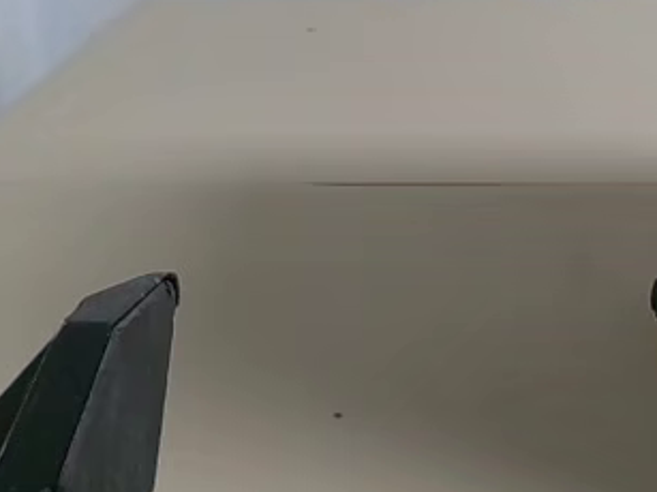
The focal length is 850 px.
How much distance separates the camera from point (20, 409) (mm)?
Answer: Roughly 75mm from the viewpoint.
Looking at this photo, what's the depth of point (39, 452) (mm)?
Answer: Its depth is about 70mm.
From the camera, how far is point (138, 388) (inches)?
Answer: It's about 4in away.
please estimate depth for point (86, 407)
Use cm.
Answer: Maybe 8cm.
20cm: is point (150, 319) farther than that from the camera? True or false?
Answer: False
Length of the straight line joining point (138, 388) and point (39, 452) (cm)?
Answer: Roughly 2cm in a straight line.
